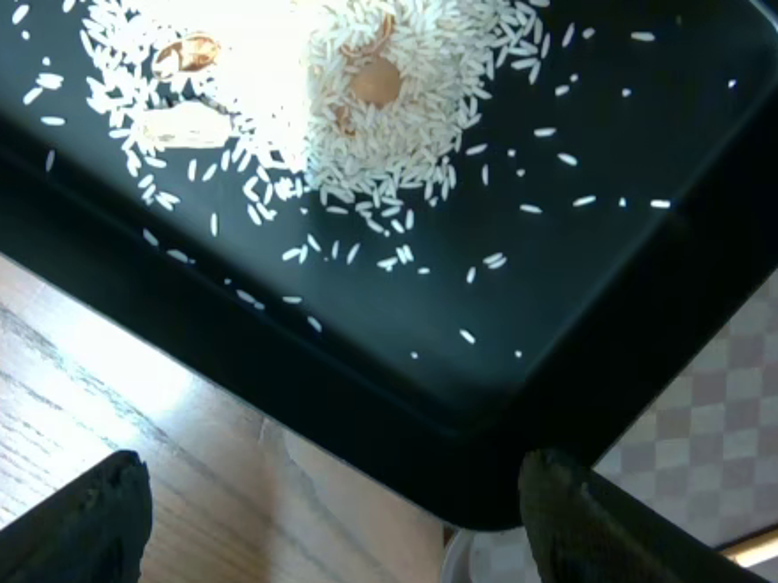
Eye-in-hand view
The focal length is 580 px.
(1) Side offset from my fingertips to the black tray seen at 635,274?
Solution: Should be 10.2 centimeters right.
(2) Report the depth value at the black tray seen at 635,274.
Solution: Roughly 19.0 centimeters.
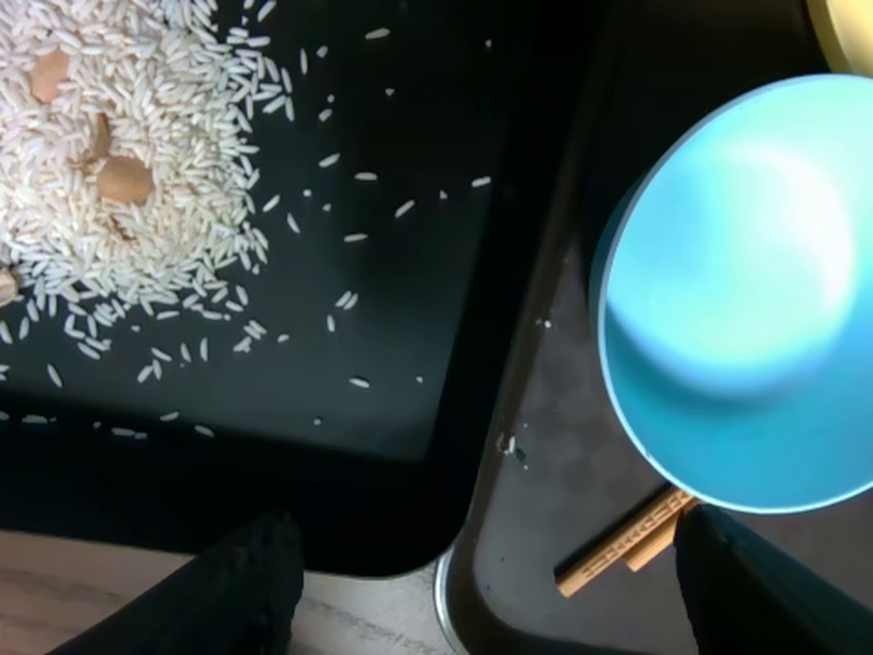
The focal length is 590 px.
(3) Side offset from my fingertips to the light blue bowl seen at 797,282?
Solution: Should be 10.9 centimeters right.
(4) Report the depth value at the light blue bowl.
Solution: Roughly 20.4 centimeters.
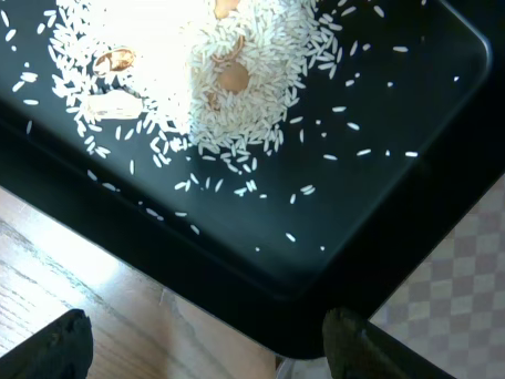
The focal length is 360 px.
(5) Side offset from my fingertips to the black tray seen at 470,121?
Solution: Should be 13.0 centimeters right.
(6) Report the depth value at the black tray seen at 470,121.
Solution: Roughly 17.4 centimeters.
